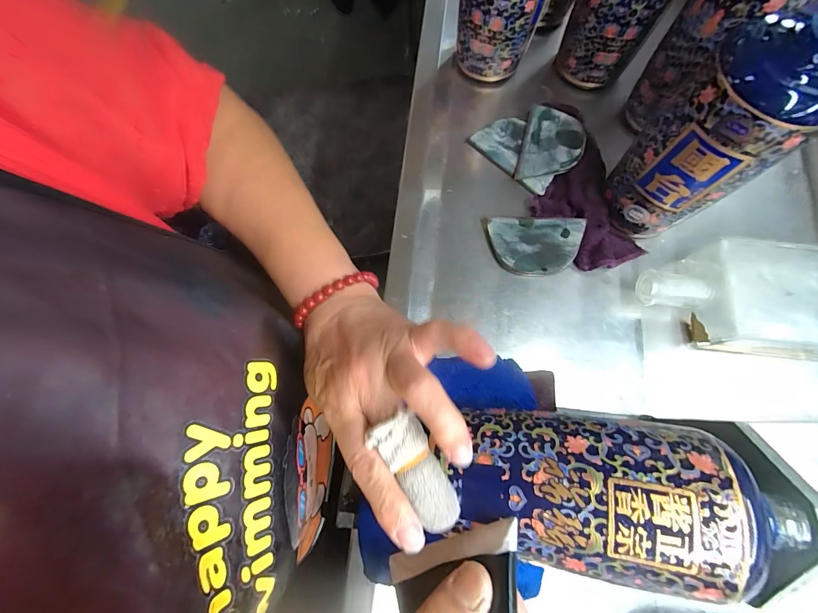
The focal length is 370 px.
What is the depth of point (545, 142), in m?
0.369
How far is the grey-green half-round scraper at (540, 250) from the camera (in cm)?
34.9
